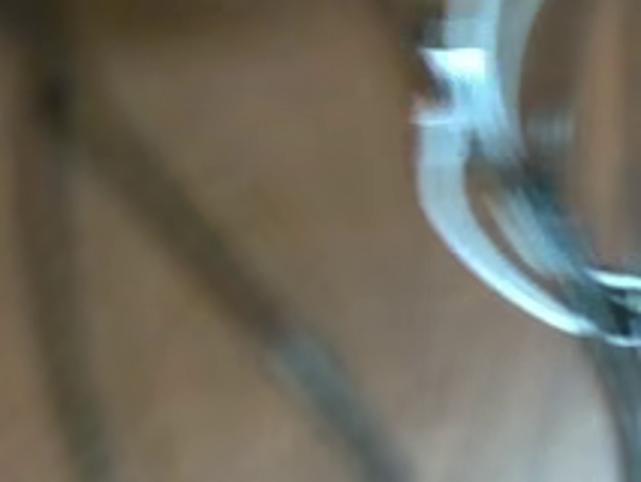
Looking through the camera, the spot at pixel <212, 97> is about 8.8 inches away.
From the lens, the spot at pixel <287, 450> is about 8.8 inches away.
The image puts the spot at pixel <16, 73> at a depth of 8.9 inches.
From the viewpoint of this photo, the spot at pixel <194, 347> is 8.9 inches away.
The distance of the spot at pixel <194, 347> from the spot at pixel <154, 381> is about 0.4 inches.
